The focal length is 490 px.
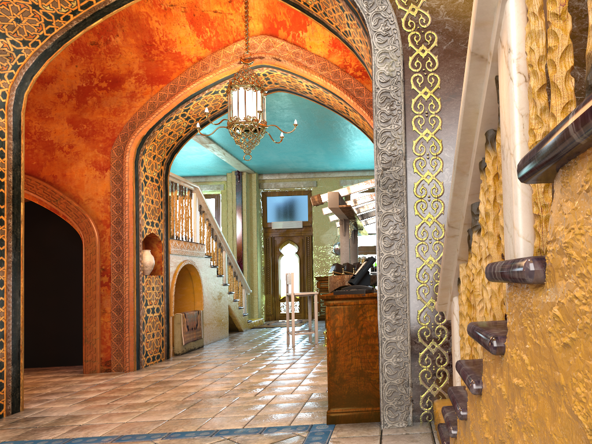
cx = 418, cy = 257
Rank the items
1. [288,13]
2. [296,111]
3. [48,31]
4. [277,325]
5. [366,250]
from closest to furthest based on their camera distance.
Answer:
[48,31] < [288,13] < [296,111] < [277,325] < [366,250]

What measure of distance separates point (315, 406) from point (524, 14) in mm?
3979

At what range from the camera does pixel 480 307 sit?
208 centimetres

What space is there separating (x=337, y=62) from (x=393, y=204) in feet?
14.0

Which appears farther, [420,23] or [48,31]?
[48,31]

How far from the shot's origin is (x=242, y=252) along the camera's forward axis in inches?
558

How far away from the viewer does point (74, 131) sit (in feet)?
23.1

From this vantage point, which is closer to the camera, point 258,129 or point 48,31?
point 48,31

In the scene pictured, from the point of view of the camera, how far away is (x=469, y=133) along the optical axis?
185cm

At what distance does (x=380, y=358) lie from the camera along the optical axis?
3820mm

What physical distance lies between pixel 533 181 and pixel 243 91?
595 centimetres

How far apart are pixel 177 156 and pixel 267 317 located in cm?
523

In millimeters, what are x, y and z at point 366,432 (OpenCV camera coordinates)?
(-339, 1320, 3717)

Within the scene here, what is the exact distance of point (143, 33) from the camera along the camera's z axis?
6916 mm

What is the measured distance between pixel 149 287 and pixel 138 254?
1.87 ft

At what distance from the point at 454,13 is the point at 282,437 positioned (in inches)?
141

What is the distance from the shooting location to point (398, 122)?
3894mm

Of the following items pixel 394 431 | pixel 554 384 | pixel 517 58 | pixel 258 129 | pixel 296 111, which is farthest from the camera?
pixel 296 111

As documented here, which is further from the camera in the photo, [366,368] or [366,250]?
[366,250]

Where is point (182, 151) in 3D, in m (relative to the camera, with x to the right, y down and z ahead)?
(-5.68, -2.57, 11.97)

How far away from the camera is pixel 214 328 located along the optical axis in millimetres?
10102

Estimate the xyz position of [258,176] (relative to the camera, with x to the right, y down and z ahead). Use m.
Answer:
(-4.73, -2.42, 14.79)

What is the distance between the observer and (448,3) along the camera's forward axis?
159 inches
